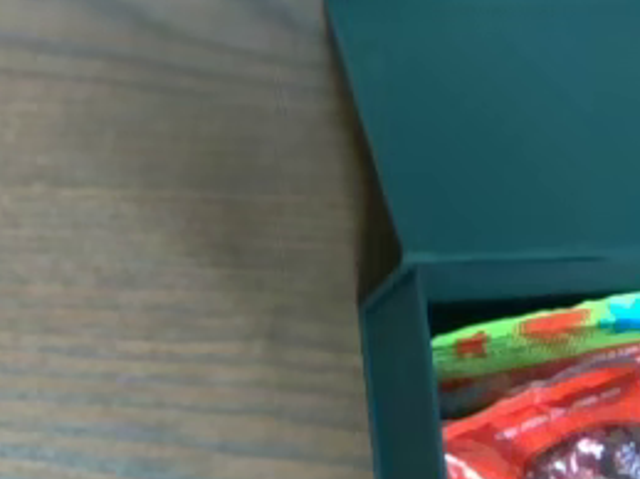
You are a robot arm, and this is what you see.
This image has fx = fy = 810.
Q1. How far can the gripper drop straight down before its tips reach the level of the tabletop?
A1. about 26.1 cm

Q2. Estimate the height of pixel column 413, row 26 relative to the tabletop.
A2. about 1.7 cm

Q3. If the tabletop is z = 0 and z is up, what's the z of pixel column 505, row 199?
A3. about 6.8 cm

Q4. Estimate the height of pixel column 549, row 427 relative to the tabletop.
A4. about 5.2 cm

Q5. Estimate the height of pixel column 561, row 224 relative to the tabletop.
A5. about 7.4 cm

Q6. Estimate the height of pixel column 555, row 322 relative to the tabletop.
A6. about 2.7 cm

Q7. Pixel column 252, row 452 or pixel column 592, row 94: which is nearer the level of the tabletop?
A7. pixel column 252, row 452

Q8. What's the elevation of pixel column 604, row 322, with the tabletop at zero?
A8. about 2.4 cm

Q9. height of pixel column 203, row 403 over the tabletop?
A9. about 0.0 cm

